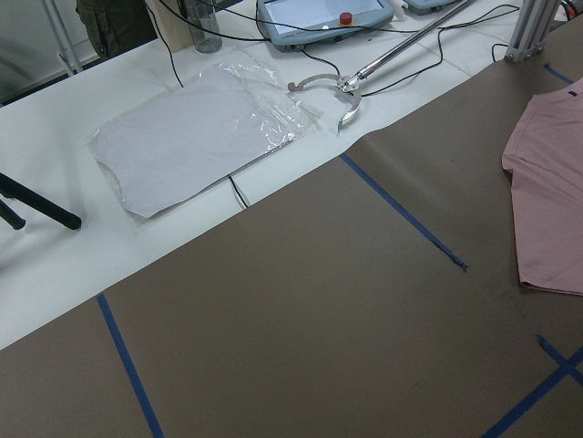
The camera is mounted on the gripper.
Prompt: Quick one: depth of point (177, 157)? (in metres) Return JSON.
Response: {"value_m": 0.828}

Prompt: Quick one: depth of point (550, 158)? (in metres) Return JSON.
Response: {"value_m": 0.619}

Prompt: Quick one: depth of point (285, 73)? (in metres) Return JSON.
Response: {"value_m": 0.958}

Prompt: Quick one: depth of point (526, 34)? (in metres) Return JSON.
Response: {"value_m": 0.697}

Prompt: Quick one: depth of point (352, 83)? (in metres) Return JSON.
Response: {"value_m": 0.881}

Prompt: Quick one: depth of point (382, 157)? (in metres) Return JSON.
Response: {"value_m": 0.649}

